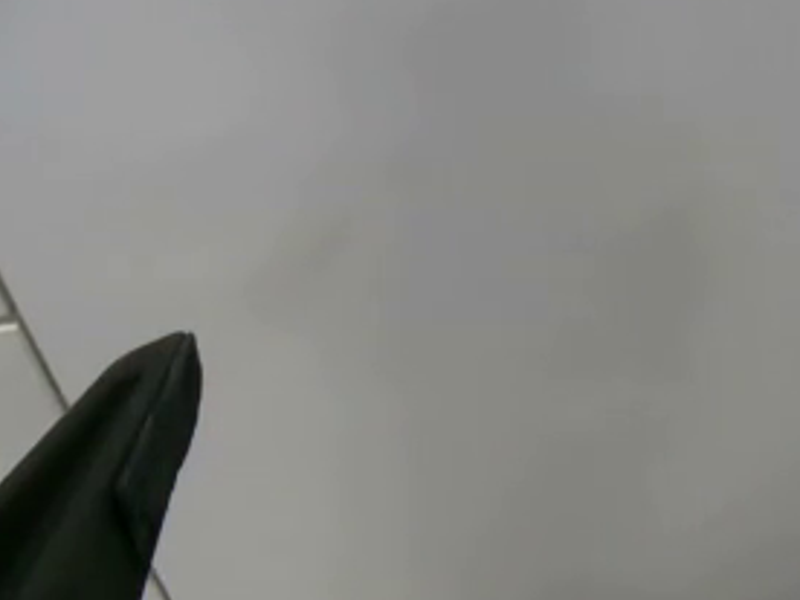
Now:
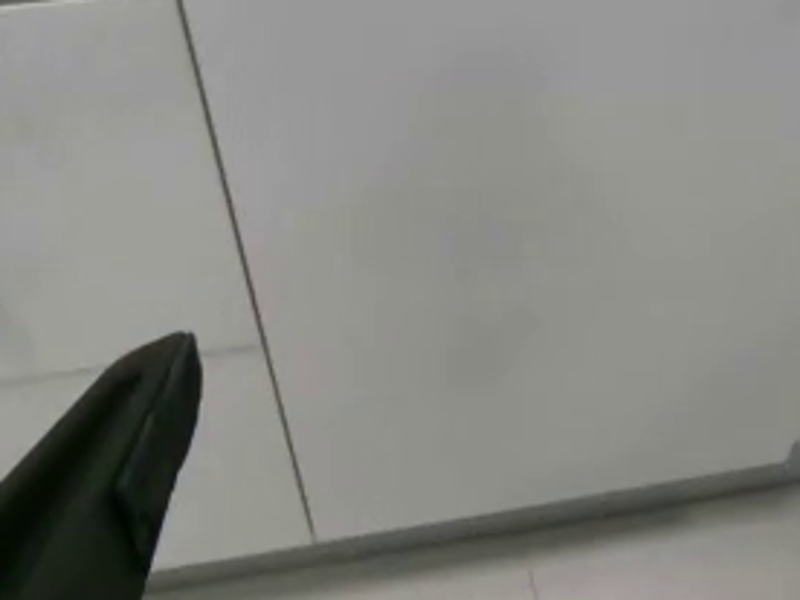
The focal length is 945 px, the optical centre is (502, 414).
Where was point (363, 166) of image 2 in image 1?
[333, 499]
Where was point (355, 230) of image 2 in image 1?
[324, 561]
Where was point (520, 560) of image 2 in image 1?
out of view
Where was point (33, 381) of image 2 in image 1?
out of view
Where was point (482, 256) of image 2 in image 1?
[502, 569]
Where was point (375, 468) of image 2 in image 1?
out of view
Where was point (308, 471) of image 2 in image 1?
out of view
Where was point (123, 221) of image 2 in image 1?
out of view
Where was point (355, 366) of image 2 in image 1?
out of view
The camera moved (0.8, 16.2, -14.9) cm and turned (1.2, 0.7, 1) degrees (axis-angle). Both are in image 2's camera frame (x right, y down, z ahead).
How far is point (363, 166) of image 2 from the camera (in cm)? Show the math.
Match in image 1: (333, 499)
Lens distortion: small
Without the rotation = (333, 499) rotated by (-1.2, -0.7, -1) degrees = (322, 522)
Parallax in y = 522 - 166 = 356 px
Pixels from centre = 522 - 414 = 108 px
Depth = (focal length * move down - pixels from centre * move ahead) / parallax = (945 * 16.2 - 108 * (-14.9)) / 356 = (15309 - (-1609.2)) / 356 = 16918.2 / 356 = 47.5 cm
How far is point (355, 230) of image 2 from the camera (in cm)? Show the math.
Match in image 1: (324, 561)
Lens distortion: small
Without the rotation = (324, 561) rotated by (-1.2, -0.7, -1) degrees = (314, 585)
Parallax in y = 585 - 230 = 355 px
Pixels from centre = 585 - 414 = 171 px
Depth = (focal length * move down - pixels from centre * move ahead) / parallax = (945 * 16.2 - 171 * (-14.9)) / 355 = (15309 - (-2547.9)) / 355 = 17856.9 / 355 = 50.3 cm
